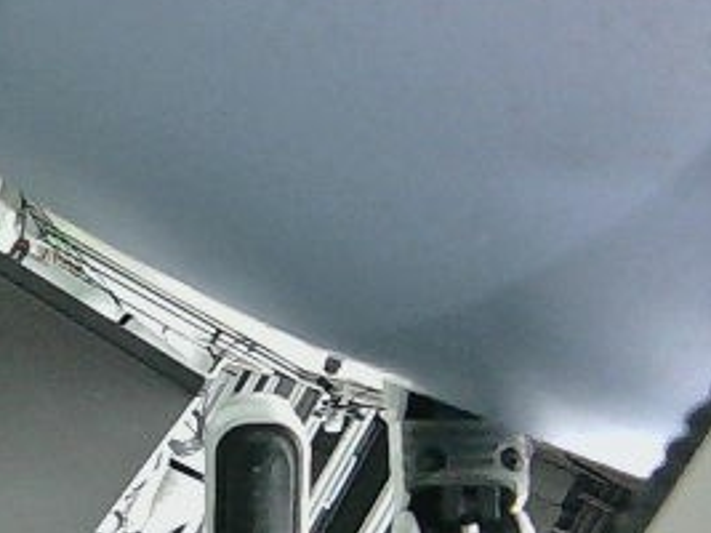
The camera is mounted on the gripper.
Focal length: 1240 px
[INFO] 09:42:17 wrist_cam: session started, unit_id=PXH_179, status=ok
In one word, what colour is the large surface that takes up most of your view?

Grey

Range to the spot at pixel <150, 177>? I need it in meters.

Estimated at 0.121 m.

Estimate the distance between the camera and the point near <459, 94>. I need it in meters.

The camera is 0.112 m from the point near <459, 94>.

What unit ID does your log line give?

The log line gives the unit ID as PXH_179.

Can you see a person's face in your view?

No, there is no face in view.

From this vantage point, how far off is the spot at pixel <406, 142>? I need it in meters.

That's 0.114 m.

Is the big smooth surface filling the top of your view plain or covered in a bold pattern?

It is plain, with only soft changes in shading.

